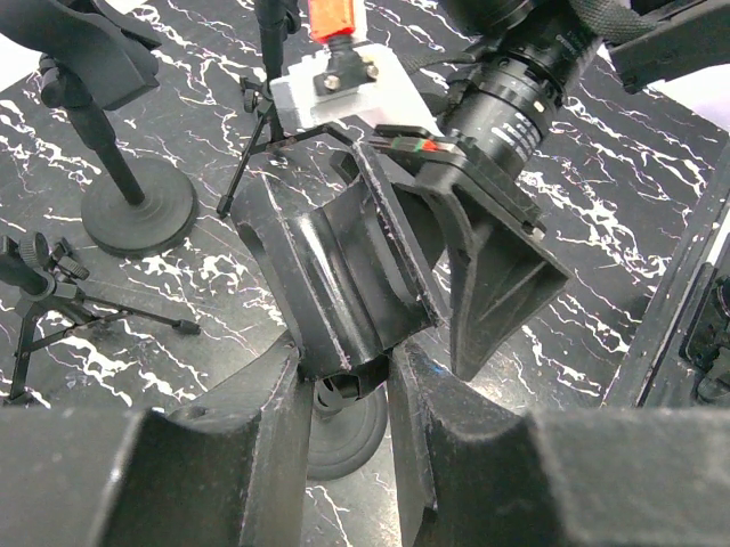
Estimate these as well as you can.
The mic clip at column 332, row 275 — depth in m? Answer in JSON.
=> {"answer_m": 0.116}
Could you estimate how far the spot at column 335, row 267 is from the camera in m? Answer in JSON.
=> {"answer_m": 0.116}
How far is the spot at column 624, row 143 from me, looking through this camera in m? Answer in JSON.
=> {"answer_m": 0.568}
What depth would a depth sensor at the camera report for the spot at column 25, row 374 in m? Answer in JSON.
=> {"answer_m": 0.356}
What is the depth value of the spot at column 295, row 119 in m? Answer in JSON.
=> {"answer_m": 0.198}
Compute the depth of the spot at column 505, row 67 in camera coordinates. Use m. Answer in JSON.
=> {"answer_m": 0.224}
